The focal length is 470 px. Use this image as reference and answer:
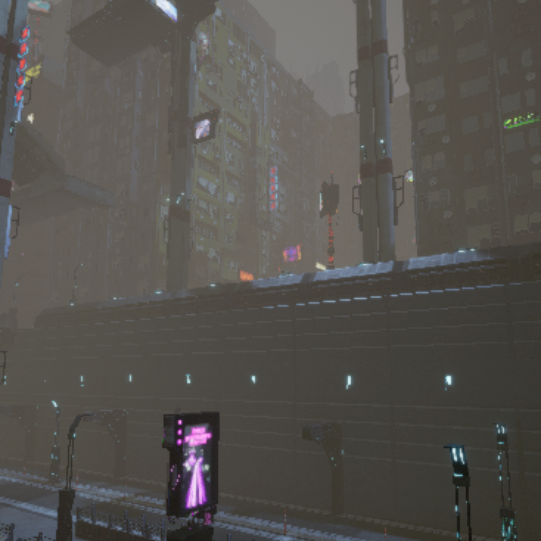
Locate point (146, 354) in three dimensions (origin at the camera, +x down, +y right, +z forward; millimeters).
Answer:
(6606, -9591, 36031)

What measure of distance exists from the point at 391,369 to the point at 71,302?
3380 centimetres

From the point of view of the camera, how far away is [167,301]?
3619 centimetres

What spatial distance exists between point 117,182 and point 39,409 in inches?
1116

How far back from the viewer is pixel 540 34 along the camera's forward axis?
35926mm

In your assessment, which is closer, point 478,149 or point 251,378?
point 251,378

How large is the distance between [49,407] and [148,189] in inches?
1083

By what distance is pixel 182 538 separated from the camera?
1448 centimetres

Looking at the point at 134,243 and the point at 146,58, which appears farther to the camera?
the point at 146,58

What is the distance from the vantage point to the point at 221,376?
31685 mm

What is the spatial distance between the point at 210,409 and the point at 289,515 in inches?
366

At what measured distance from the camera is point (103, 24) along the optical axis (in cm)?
4741

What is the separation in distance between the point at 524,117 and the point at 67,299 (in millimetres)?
53435

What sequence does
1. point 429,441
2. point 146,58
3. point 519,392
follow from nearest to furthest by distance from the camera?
1. point 519,392
2. point 429,441
3. point 146,58

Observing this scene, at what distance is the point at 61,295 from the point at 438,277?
164ft

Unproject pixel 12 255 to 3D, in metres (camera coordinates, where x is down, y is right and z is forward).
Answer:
(-2.00, -39.48, 72.26)

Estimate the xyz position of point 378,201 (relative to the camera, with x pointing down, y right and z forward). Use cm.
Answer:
(-466, 742, 3307)

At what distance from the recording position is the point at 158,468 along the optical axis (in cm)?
3318

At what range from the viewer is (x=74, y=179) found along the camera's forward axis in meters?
47.6

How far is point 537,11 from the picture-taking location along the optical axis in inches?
1434

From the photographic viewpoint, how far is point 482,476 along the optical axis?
71.7 feet

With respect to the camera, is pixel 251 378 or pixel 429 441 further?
pixel 251 378

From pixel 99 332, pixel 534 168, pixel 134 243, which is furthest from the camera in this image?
pixel 134 243
